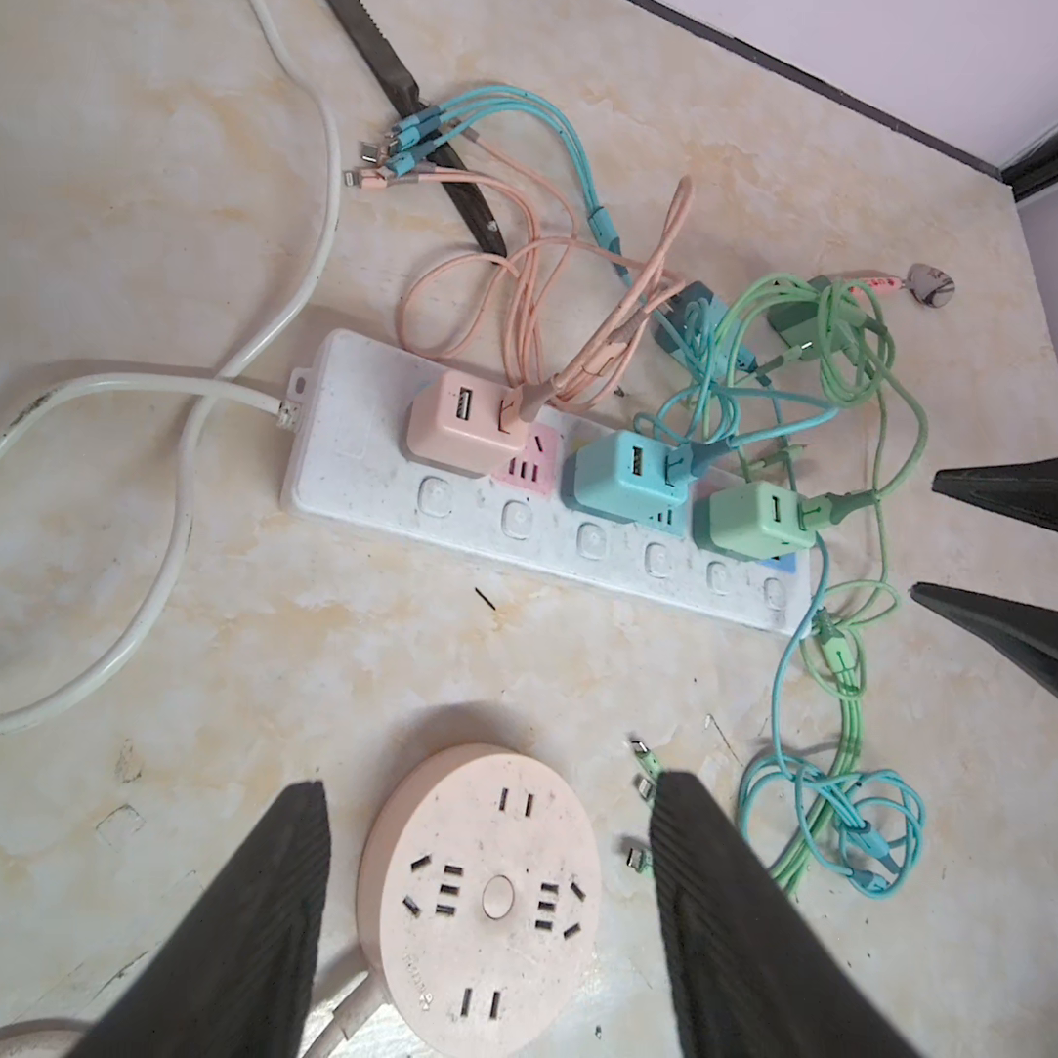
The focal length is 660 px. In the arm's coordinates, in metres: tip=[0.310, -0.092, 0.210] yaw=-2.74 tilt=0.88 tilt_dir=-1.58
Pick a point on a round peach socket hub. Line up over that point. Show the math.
Round peach socket hub: at (482, 890)
Where the gripper would land: (269, 729)
Offset right in the image ≈ 0.083 m
Offset up in the image ≈ -0.057 m
Image right, in the arm's axes = (cos(yaw), sin(yaw)) = (cos(-2.74), sin(-2.74)) = (-0.920, -0.391)
Image up, in the arm's axes = (-sin(yaw), cos(yaw)) = (0.391, -0.920)
Move = offset right · image right + offset up · image up = 0.083 · (-0.920, -0.391) + (-0.057) · (0.391, -0.920) = (-0.099, 0.020) m
Target = tip + move = (0.310, -0.092) + (-0.099, 0.020) = (0.211, -0.072) m
Distance to move = √((-0.099)² + 0.020²) = 0.101 m
Lined up to begin with (within 0.02 m)? 0.101 ≥ 0.02, so no
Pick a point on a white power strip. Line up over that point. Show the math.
White power strip: at (350, 453)
Where the gripper would land: (269, 729)
Offset right in the image ≈ 0.019 m
Offset up in the image ≈ 0.103 m
Image right, in the arm's axes = (cos(yaw), sin(yaw)) = (cos(-2.74), sin(-2.74)) = (-0.920, -0.391)
Image up, in the arm's axes = (-sin(yaw), cos(yaw)) = (0.391, -0.920)
Move = offset right · image right + offset up · image up = 0.019 · (-0.920, -0.391) + 0.103 · (0.391, -0.920) = (0.023, -0.102) m
Target = tip + move = (0.310, -0.092) + (0.023, -0.102) = (0.333, -0.194) m
Distance to move = √(0.023² + (-0.102)²) = 0.105 m
Lined up to begin with (within 0.02 m)? 0.105 ≥ 0.02, so no
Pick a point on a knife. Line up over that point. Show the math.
Knife: at (387, 75)
Where the gripper would land: (269, 729)
Offset right in the image ≈ 0.031 m
Offset up in the image ≈ 0.314 m
Image right, in the arm's axes = (cos(yaw), sin(yaw)) = (cos(-2.74), sin(-2.74)) = (-0.920, -0.391)
Image up, in the arm's axes = (-sin(yaw), cos(yaw)) = (0.391, -0.920)
Move = offset right · image right + offset up · image up = 0.031 · (-0.920, -0.391) + 0.314 · (0.391, -0.920) = (0.094, -0.301) m
Target = tip + move = (0.310, -0.092) + (0.094, -0.301) = (0.404, -0.393) m
Distance to move = √(0.094² + (-0.301)²) = 0.315 m
Lined up to begin with (within 0.02 m)? 0.315 ≥ 0.02, so no
